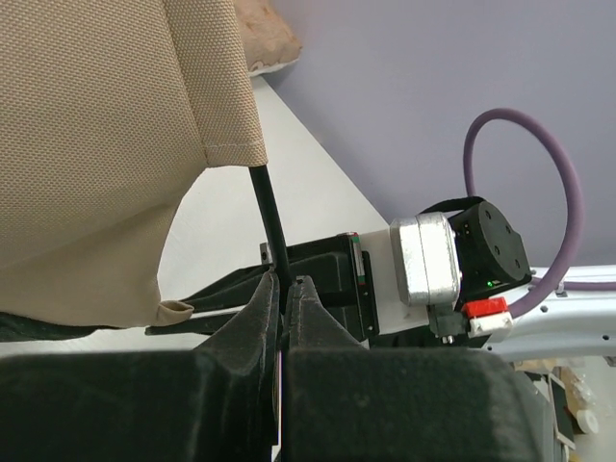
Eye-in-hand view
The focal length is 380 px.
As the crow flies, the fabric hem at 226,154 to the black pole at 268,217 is 25 millimetres.
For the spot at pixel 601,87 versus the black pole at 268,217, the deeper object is the spot at pixel 601,87.
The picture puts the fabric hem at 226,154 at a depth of 126 millimetres.
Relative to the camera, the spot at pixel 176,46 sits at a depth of 106 millimetres.
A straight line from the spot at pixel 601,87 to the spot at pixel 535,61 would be 92 millimetres long.
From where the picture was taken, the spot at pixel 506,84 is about 556 millimetres away.
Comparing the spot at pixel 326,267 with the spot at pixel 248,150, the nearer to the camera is the spot at pixel 248,150.
